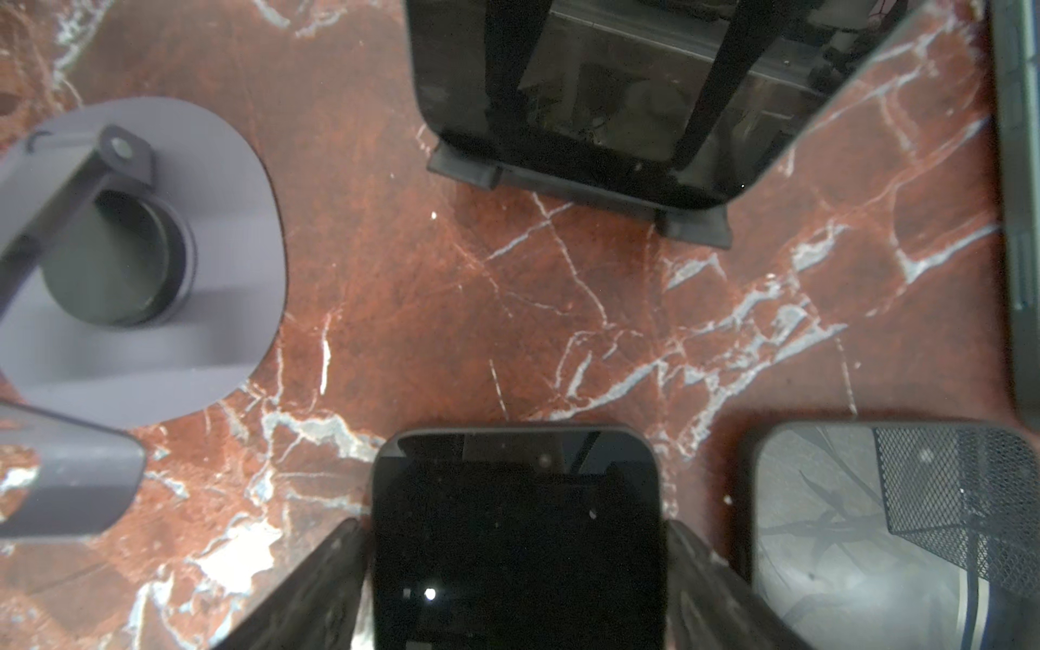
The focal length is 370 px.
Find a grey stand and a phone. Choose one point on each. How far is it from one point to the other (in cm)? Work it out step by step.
Grey stand: pixel (141, 348), depth ≈ 9.8 cm
Phone: pixel (515, 591), depth ≈ 9.0 cm
Offset in the image plane ≈ 11.4 cm
Depth offset = 9.8 − 9.0 = 0.8 cm
Total distance = √(offset in the image plane² + depth offset²) = √(11.4² + 0.8²) = 11.4 cm
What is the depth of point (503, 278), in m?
0.101
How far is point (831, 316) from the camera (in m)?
0.101
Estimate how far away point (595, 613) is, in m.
0.090
